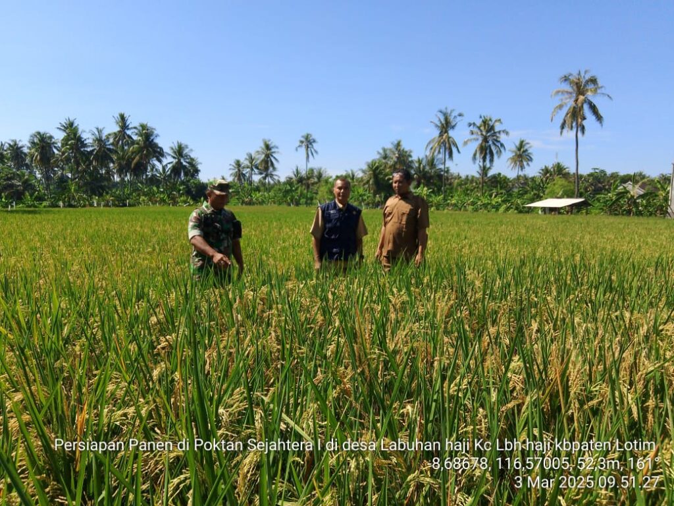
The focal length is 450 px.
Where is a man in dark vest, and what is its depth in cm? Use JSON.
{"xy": [337, 229], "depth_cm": 445.7}
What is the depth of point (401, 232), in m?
4.578
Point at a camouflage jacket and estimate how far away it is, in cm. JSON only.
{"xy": [212, 232], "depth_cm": 397.5}
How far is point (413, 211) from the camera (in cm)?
450.1
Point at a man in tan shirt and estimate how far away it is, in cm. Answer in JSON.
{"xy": [403, 224], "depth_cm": 454.3}
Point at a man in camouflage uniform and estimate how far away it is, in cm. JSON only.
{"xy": [214, 236], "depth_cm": 398.4}
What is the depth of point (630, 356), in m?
2.104
